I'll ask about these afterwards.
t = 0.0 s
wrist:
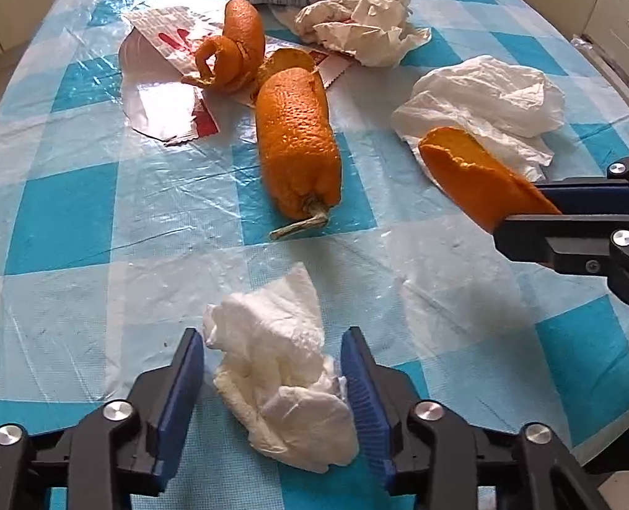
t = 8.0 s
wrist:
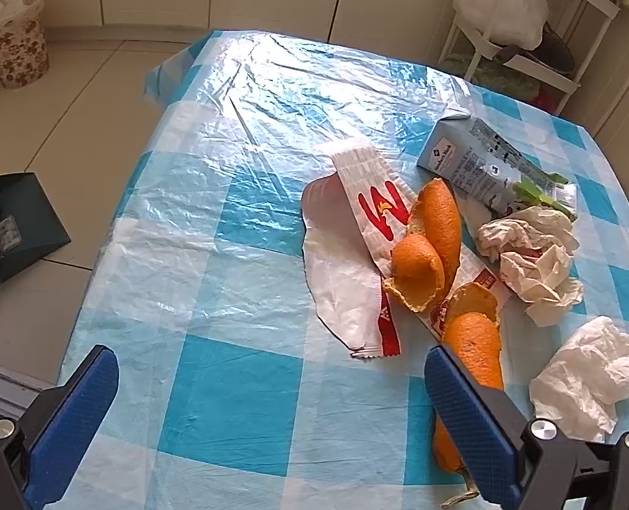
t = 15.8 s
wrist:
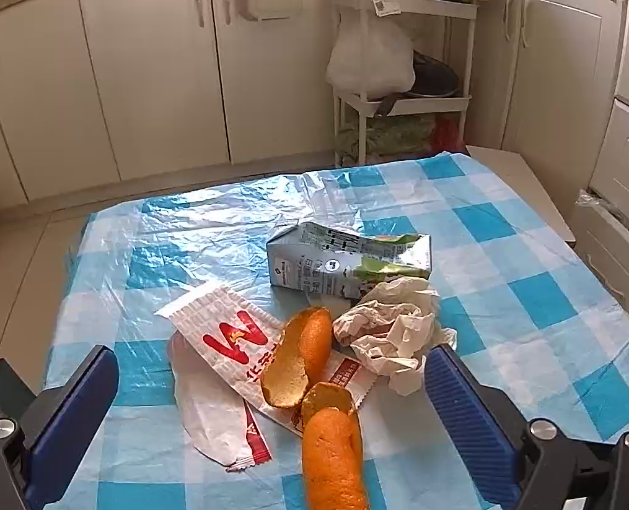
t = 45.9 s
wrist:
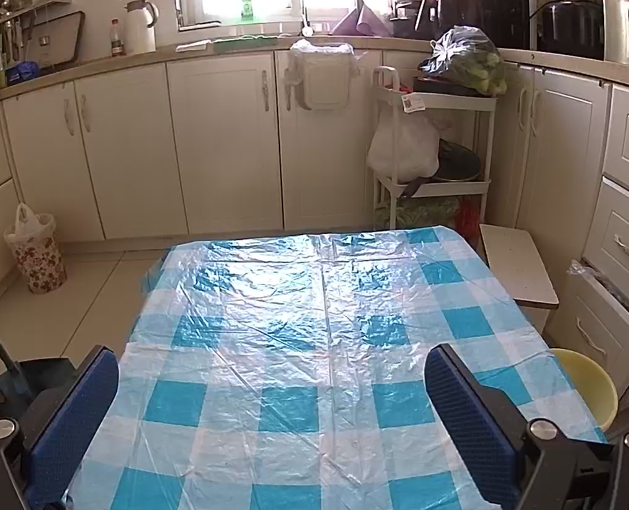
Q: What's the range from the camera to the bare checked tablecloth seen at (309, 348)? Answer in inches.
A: 16.5 in
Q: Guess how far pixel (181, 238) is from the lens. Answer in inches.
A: 56.5 in
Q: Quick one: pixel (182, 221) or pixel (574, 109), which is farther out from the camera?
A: pixel (182, 221)
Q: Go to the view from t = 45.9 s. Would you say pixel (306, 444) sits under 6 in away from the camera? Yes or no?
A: no
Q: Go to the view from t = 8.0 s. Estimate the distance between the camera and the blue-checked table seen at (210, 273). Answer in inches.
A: 7.4 in
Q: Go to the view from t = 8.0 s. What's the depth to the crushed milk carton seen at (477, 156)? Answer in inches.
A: 9.5 in
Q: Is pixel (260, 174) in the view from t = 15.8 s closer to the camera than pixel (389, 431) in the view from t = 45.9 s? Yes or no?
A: no
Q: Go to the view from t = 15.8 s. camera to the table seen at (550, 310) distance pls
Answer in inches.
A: 11.4 in
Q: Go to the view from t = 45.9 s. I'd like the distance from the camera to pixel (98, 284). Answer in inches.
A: 49.5 in
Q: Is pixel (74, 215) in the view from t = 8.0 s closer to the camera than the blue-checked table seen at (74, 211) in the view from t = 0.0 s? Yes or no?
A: no
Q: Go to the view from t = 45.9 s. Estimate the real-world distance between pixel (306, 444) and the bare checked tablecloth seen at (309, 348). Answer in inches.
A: 5.1 in
